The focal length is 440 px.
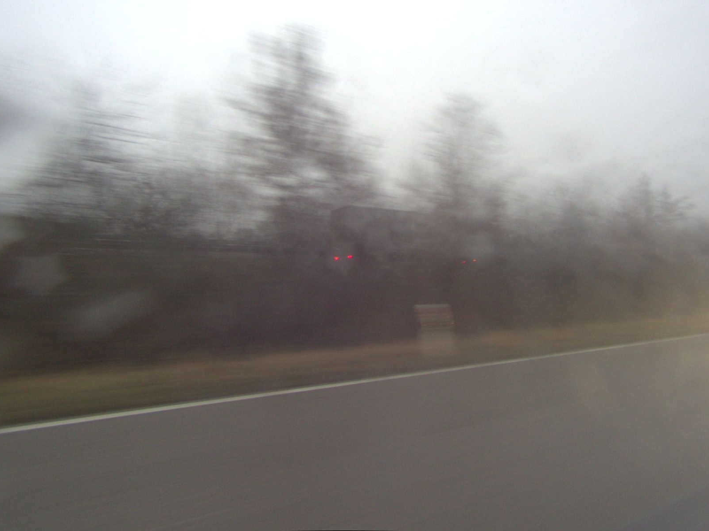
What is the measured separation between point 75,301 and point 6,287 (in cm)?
109

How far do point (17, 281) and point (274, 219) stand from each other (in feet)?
17.1

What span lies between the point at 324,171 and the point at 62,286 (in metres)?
6.52

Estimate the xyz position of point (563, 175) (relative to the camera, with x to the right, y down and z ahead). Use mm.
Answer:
(8105, -3354, 17094)

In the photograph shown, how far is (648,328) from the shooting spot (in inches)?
457

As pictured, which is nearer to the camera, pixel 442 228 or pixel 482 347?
pixel 482 347

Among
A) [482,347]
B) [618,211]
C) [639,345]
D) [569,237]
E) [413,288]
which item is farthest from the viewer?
[618,211]

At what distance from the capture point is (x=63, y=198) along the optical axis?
11.5 m

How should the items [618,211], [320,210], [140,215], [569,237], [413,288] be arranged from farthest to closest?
1. [618,211]
2. [569,237]
3. [413,288]
4. [320,210]
5. [140,215]

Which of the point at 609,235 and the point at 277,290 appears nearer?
the point at 277,290

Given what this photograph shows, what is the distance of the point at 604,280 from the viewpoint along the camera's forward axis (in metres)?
17.5

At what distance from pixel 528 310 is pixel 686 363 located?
7.54m

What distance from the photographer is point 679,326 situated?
40.1 feet

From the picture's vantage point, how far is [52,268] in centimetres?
855

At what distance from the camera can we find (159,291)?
31.4 feet

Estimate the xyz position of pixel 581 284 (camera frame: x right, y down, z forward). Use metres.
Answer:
(8.86, 0.71, 17.20)

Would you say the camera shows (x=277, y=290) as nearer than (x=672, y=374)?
No

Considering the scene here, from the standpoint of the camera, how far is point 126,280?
875 cm

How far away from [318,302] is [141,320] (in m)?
4.06

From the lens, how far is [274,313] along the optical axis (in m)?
9.36

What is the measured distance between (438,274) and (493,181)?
3627 mm

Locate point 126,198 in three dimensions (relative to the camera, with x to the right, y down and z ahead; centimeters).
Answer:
(-567, -160, 1075)

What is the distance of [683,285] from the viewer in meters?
20.9
